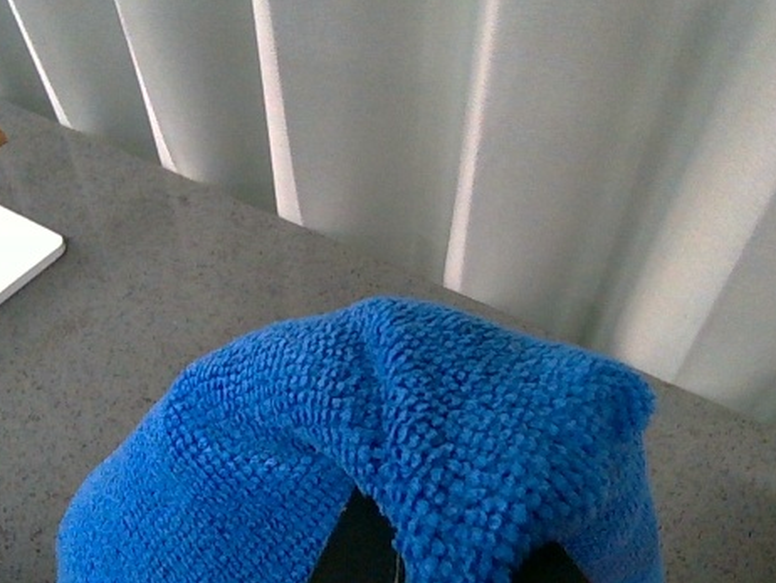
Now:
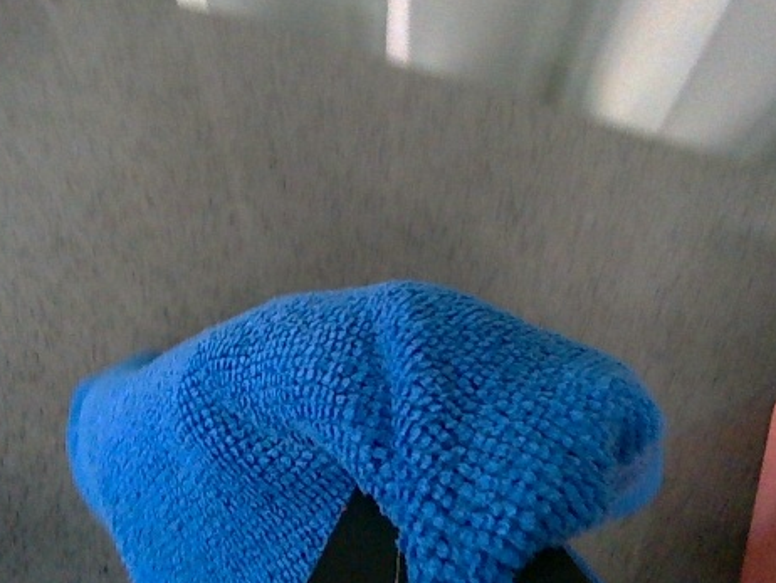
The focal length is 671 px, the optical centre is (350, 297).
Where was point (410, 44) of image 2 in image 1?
[465, 279]
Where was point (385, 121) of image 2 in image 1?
hidden
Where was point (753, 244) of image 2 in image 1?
[755, 496]
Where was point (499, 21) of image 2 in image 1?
[541, 269]
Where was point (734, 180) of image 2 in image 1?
[741, 434]
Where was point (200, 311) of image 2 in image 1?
hidden
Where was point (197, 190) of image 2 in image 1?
hidden
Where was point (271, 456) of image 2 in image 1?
moved
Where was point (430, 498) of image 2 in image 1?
on the gripper
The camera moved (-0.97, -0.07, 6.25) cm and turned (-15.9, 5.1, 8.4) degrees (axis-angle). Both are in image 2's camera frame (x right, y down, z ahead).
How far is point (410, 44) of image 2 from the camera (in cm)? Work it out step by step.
Match in image 1: (465, 279)
Lens distortion: small
Without the rotation = (465, 279) rotated by (15.9, -5.1, -8.4) degrees = (390, 75)
Shift in y = 75 - 44 = 31 px
Pixels from centre = 75 - 297 = -222 px
Depth = (focal length * move down - pixels from centre * move ahead) / shift = (671 * (-0.07) - (-222) * 6.25) / 31 = (-46.97 - (-1387.5)) / 31 = 1340.53 / 31 = 43.2 cm
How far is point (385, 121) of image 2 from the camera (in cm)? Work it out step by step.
Match in image 1: hidden, so can't triangulate
Depth by eye ≈ 41.0 cm
